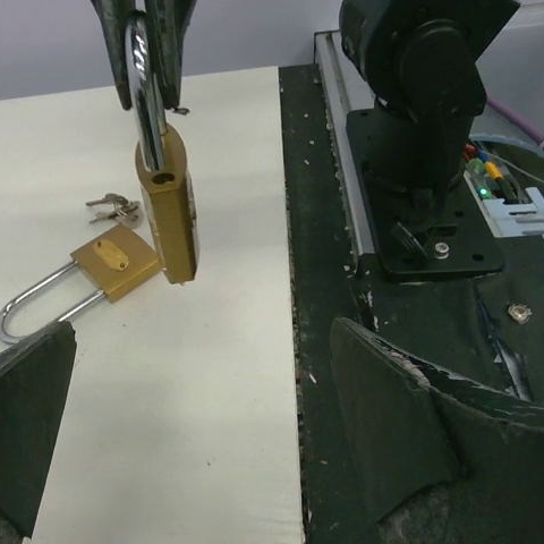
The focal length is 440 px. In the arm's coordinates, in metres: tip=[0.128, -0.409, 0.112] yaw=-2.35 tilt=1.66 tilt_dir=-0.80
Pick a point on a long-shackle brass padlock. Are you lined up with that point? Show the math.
Long-shackle brass padlock: at (162, 170)
Going straight down, the gripper lands at: (241, 450)
Offset right in the picture ≈ -0.003 m
Offset up in the picture ≈ 0.023 m
Picture right, in the arm's axes = (cos(yaw), sin(yaw)) = (cos(-2.35), sin(-2.35)) = (-0.703, -0.711)
Picture up, in the arm's axes = (-sin(yaw), cos(yaw)) = (0.711, -0.703)
Move = offset right × picture right + offset up × picture up = -0.003 × (-0.703, -0.711) + 0.023 × (0.711, -0.703) = (0.018, -0.014) m
Target = tip + move = (0.128, -0.409) + (0.018, -0.014) = (0.146, -0.423) m
Distance to move = √(0.018² + (-0.014)²) = 0.023 m
Lined up (within 0.02 m)? 0.023 ≥ 0.02, so no
